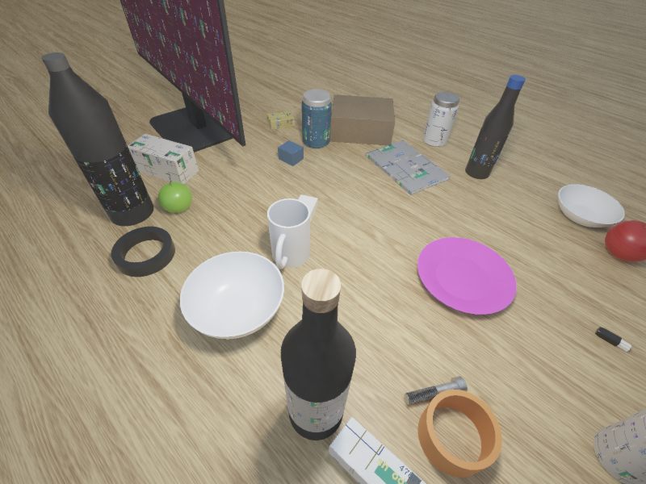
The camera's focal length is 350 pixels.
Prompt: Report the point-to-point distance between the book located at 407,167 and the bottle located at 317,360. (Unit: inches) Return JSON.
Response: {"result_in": 26.0}

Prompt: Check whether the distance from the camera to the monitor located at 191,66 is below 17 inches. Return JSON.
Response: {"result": false}

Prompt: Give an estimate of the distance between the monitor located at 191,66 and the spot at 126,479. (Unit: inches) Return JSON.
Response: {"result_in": 29.4}

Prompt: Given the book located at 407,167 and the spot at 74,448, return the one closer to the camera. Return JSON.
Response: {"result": "spot at 74,448"}

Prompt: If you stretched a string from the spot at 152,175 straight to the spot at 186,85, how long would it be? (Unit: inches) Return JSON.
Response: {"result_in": 9.1}

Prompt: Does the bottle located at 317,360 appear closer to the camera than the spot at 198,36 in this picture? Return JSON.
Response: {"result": true}

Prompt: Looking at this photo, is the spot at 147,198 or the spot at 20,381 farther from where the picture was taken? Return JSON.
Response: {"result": "spot at 147,198"}

